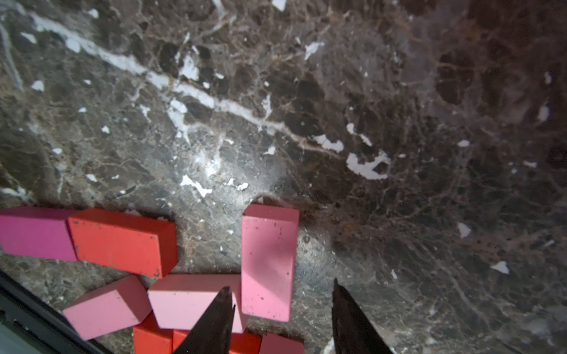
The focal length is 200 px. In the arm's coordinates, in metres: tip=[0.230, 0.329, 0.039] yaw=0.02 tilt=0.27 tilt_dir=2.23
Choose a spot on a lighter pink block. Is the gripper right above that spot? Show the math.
Lighter pink block: at (190, 299)
Where the gripper would land: (285, 278)
Gap right in the picture ≈ -0.058 m
Gap up in the picture ≈ -0.023 m
Picture right, in the arm's axes = (cos(yaw), sin(yaw)) = (cos(0.02), sin(0.02)) = (1.000, 0.020)
Picture up, in the arm's axes = (-sin(yaw), cos(yaw)) = (-0.020, 1.000)
Move = gap right × picture right + gap up × picture up = -0.058 × (1.000, 0.020) + (-0.023) × (-0.020, 1.000) = (-0.058, -0.024) m
New position = tip + move = (0.230, 0.329) + (-0.058, -0.024) = (0.172, 0.305) m
Distance to move = √((-0.058)² + (-0.024)²) = 0.063 m
Lined up (within 0.02 m)? 0.063 ≥ 0.02, so no
